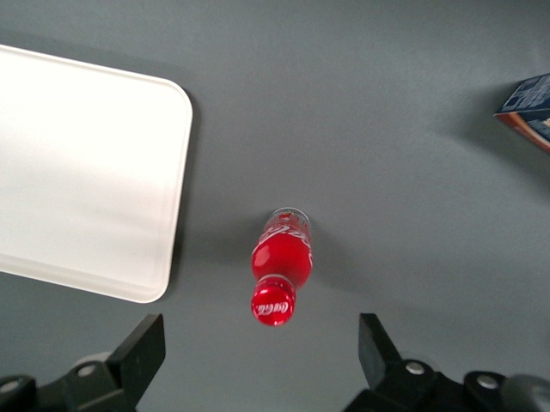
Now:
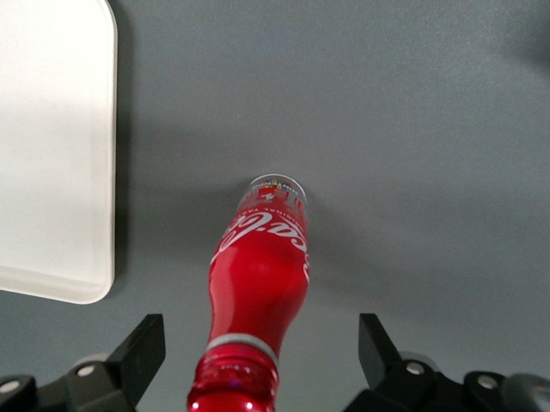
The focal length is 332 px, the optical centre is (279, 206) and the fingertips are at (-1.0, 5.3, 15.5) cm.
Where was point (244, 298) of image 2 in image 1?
[275, 262]
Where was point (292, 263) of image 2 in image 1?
[302, 251]
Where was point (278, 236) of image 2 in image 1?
[293, 236]
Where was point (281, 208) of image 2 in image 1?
[294, 224]
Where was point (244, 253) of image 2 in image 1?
[274, 242]
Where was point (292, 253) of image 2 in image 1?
[302, 246]
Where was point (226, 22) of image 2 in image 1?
[261, 110]
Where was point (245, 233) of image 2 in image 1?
[274, 234]
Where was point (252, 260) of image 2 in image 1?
[279, 245]
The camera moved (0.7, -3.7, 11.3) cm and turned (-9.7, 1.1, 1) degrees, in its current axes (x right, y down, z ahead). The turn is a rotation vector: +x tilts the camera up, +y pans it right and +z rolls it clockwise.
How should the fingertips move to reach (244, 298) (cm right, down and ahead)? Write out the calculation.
In image 1: (275, 262)
Lens distortion: small
Without the rotation = (275, 262) rotated by (9.7, -1.1, -1) degrees = (269, 205)
Disparity in y = 205 − 298 = -93 px
Pixels from centre = 205 − 206 = -1 px
Depth = (focal length × move down − pixels from centre × move ahead) ÷ disparity = (332 × (-3.7) − (-1) × 11.3) ÷ (-93) = (-1228.4 − (-11.3)) ÷ (-93) = -1217.1 ÷ (-93) = 13.1 cm
Right of the camera = (x − centre x) × depth ÷ focal length = (244 − 279) × 13.1 ÷ 332 = -1.4 cm
Down from the camera = (y − centre y) × depth ÷ focal length = (298 − 206) × 13.1 ÷ 332 = 3.6 cm
Offset = (right, down, depth) − fingertips = (-1.4, 3.6, 13.1) − (-1.0, 5.3, 15.5) = (-0.4, -1.7, -2.4) cm
Would closing now pinch that exact spot? no
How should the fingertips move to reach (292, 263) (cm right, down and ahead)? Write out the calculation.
In image 1: (302, 251)
Lens distortion: small
Without the rotation = (302, 251) rotated by (9.7, -1.1, -1) degrees = (296, 194)
Disparity in y = 194 − 263 = -69 px
Pixels from centre = 194 − 206 = -12 px
Depth = (focal length × move down − pixels from centre × move ahead) ÷ disparity = (332 × (-3.7) − (-12) × 11.3) ÷ (-69) = (-1228.4 − (-135.6)) ÷ (-69) = -1092.8 ÷ (-69) = 15.8 cm
Right of the camera = (x − centre x) × depth ÷ focal length = (292 − 279) × 15.8 ÷ 332 = 0.6 cm
Down from the camera = (y − centre y) × depth ÷ focal length = (263 − 206) × 15.8 ÷ 332 = 2.7 cm
Offset = (right, down, depth) − fingertips = (0.6, 2.7, 15.8) − (-1.0, 5.3, 15.5) = (1.6, -2.6, 0.3) cm
Would closing now pinch that exact spot? no
